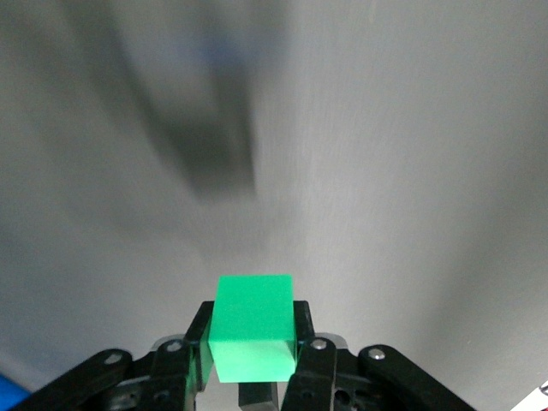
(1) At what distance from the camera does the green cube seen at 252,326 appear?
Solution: around 13.5 centimetres
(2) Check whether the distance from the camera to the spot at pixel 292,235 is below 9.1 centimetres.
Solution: no
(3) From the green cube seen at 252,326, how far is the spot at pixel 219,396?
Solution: around 30.5 centimetres
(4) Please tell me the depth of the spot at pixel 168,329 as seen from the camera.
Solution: around 28.4 centimetres
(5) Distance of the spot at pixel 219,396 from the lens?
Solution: around 38.2 centimetres
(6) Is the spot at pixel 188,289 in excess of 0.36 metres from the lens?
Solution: no
